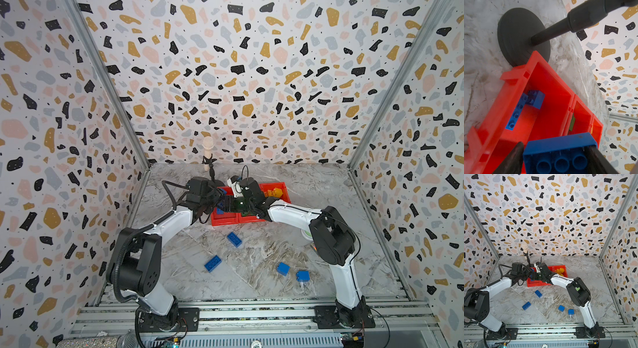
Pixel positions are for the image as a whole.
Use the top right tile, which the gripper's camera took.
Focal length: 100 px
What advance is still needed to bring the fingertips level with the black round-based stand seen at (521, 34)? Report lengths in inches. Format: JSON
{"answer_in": 5.6}

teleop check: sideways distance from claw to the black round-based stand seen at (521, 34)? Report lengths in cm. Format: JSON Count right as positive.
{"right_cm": -5.6}

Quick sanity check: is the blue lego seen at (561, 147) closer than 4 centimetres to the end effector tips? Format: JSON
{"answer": true}

